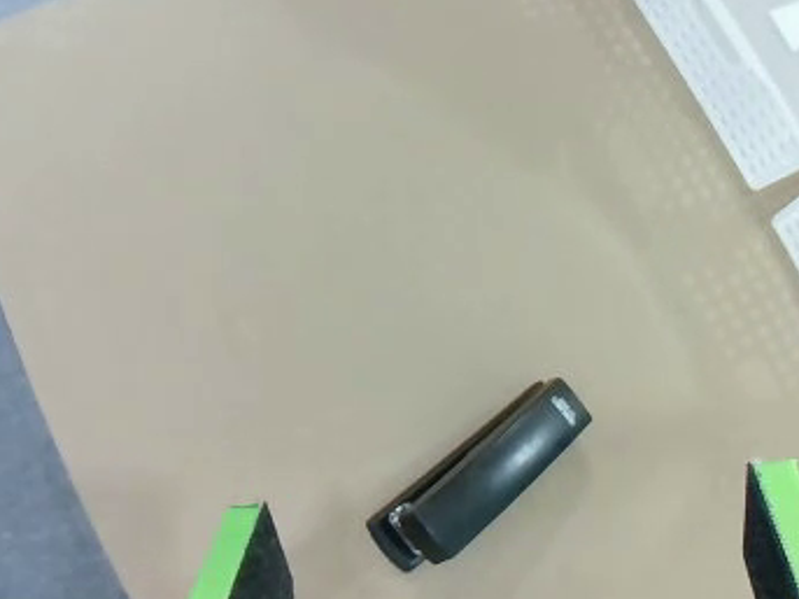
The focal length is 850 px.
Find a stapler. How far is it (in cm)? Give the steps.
Location: (485, 474)
Endpoints: (387, 558), (578, 402)
Size in the image = √((578 − 387)² + (558 − 402)²) = 247 px
Actual size ≈ 12.1 cm
Distance = focal length × actual size ÷ size in the image = 850 × 12.1 ÷ 247 = 41.6 cm
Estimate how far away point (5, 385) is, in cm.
117.3
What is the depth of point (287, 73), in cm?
46.5
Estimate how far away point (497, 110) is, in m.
0.494
